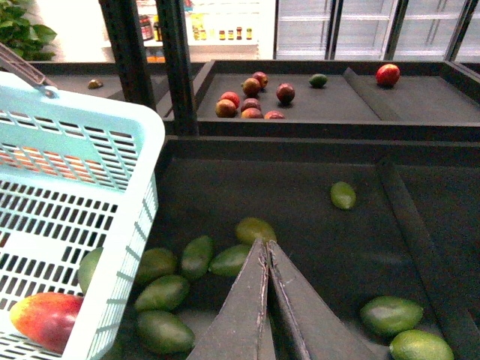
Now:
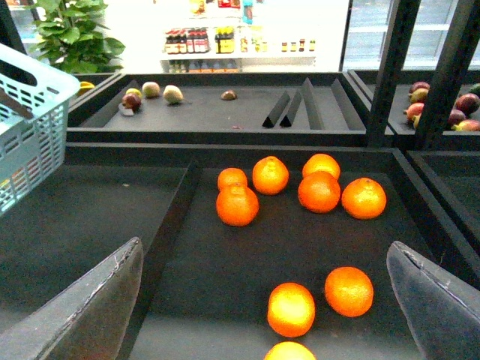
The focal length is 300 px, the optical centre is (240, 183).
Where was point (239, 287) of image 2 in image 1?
hidden
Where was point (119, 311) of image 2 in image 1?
on the gripper
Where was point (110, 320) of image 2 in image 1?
on the gripper
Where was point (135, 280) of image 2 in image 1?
on the gripper
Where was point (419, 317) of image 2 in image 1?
on the gripper
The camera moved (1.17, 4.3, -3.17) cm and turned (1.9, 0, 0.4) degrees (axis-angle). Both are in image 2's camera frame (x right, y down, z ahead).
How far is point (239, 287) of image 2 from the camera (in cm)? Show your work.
Same point in image 1: hidden, so can't triangulate
Depth by eye ~ 57.1 cm
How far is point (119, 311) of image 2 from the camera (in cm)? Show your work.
Same point in image 1: it moves with the camera, so can't triangulate
Depth by eye ~ 8.3 cm
